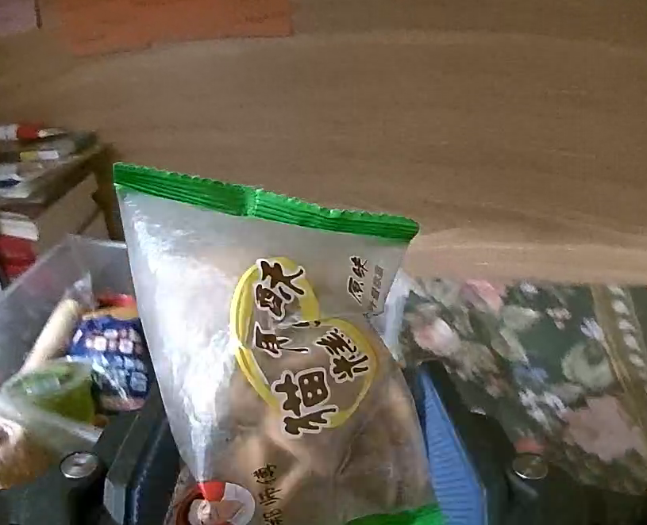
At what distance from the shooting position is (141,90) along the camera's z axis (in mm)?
374

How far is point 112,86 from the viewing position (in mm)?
376

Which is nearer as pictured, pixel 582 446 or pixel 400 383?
pixel 400 383

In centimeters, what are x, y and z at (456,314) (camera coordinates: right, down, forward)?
(10.1, 3.9, 36.2)

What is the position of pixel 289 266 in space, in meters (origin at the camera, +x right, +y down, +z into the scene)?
(-0.007, 0.001, 0.105)

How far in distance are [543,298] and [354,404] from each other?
31.6 cm

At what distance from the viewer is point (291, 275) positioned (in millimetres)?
103

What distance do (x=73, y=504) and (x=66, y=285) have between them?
0.318 metres

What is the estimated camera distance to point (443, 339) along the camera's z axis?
34.7 cm

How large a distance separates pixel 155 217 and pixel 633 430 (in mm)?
298

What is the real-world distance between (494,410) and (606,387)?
8.9 centimetres

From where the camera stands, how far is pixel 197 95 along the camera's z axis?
1.204 feet

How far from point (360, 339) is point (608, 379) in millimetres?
280

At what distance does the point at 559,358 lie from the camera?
1.050 feet

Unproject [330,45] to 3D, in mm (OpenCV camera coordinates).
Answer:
(6, -154, 325)

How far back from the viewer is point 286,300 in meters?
0.098

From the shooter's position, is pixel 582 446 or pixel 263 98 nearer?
pixel 582 446

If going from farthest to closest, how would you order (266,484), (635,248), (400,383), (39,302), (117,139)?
1. (117,139)
2. (635,248)
3. (39,302)
4. (400,383)
5. (266,484)

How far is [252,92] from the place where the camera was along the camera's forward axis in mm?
357

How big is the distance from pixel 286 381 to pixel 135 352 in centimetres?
21.3

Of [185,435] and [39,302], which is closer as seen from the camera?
[185,435]

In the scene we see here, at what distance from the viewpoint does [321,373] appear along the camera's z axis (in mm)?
93

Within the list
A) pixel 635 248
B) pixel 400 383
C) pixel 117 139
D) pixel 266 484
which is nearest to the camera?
pixel 266 484
